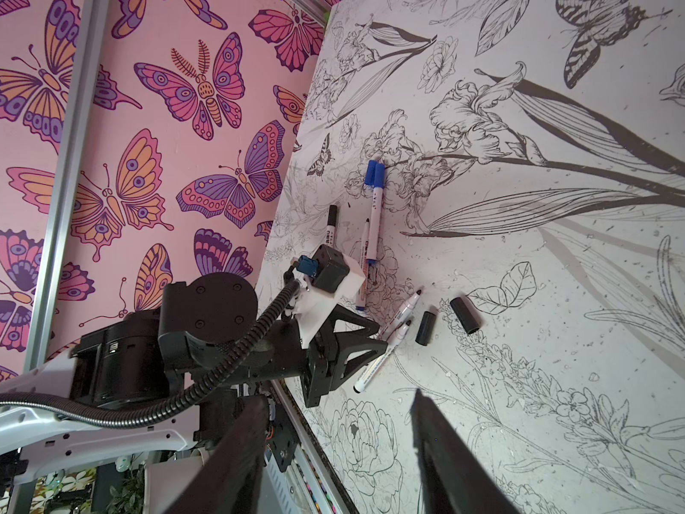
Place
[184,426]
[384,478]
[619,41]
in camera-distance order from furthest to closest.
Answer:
[184,426], [384,478], [619,41]

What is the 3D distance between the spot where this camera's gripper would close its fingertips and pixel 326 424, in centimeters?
40.0

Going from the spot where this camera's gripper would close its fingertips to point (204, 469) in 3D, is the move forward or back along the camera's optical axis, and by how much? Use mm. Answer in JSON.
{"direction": "back", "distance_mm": 28}

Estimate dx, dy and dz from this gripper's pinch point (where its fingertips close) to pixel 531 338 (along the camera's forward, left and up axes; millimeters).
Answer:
(162, -167, -18)

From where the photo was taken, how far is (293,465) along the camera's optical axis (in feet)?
1.602

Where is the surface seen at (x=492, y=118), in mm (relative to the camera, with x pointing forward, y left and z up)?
(310, -161, 140)

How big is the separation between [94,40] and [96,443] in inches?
22.80

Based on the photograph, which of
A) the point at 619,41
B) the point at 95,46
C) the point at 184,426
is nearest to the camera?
the point at 619,41

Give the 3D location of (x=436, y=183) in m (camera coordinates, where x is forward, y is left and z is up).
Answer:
(0.355, -0.114, 0.085)

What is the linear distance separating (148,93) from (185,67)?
0.087 m

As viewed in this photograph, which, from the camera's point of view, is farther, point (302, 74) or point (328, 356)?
point (302, 74)

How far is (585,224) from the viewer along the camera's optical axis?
9.40 inches

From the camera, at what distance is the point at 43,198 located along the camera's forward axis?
0.521 m

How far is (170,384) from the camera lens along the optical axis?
0.791 ft

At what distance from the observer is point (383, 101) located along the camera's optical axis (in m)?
0.448

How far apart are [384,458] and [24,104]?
0.761m

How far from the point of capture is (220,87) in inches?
24.18

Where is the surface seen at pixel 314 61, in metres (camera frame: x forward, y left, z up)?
(0.706, 0.069, 0.456)

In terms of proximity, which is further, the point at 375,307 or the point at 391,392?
the point at 375,307

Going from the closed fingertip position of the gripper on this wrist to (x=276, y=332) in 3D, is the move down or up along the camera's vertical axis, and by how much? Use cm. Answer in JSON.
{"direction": "down", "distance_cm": 2.2}

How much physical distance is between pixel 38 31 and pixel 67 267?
0.386 meters

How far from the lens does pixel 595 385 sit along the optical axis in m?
0.222

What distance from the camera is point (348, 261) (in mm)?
272

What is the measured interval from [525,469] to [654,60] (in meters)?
0.318

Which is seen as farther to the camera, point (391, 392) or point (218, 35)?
point (218, 35)

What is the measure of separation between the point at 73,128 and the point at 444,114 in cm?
61.3

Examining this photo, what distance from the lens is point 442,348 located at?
1.048ft
